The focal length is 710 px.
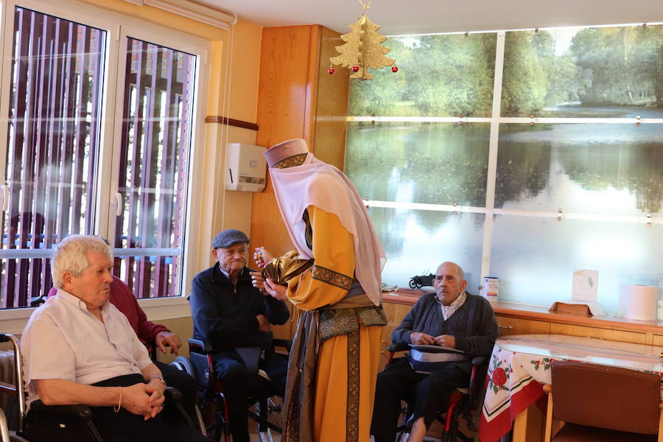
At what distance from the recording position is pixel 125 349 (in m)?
2.93

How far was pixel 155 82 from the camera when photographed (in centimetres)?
472

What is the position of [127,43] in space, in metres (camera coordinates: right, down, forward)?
(-1.28, -1.12, 4.47)

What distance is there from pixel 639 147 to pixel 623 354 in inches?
60.3

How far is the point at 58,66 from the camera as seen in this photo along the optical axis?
4.11m

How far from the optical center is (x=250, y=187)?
16.6ft

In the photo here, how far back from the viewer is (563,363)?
3305 mm

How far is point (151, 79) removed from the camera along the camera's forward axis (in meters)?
4.69

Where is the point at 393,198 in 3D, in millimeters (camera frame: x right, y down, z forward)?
(463, -169, 5367)

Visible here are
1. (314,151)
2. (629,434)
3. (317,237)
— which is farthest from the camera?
(314,151)

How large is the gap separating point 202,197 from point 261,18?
1327 millimetres

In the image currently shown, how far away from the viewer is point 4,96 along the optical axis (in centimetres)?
381

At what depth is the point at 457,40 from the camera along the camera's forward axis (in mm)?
5227

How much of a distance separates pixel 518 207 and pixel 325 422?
258 cm

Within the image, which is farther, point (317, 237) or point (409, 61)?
point (409, 61)

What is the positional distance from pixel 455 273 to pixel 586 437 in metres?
1.31

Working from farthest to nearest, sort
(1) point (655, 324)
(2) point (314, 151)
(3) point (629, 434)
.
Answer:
(2) point (314, 151), (1) point (655, 324), (3) point (629, 434)

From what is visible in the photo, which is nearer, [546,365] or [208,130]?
[546,365]

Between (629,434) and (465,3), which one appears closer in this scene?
(629,434)

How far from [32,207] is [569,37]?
12.0ft

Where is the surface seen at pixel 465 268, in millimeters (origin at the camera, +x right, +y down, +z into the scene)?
(962, 342, 5125)

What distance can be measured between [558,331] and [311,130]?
2.14 meters

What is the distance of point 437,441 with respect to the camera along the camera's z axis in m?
4.64
